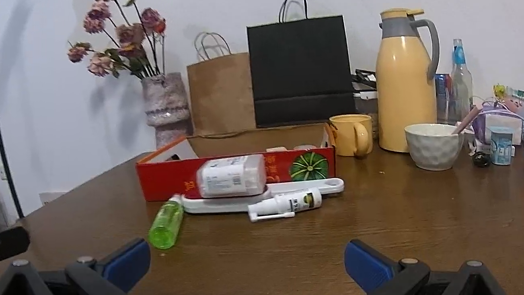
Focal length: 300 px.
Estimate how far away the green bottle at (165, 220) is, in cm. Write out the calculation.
True size ≈ 3.3 cm
Edges: (155, 217), (180, 225)
Size in pixels = √((180 - 155)² + (225 - 217)²) = 26 px
Depth = focal length × true size / size in pixels = 300 × 3.3 / 26 = 38.1 cm
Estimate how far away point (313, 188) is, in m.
0.40
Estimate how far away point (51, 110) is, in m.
1.08
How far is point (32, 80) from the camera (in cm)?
106.2
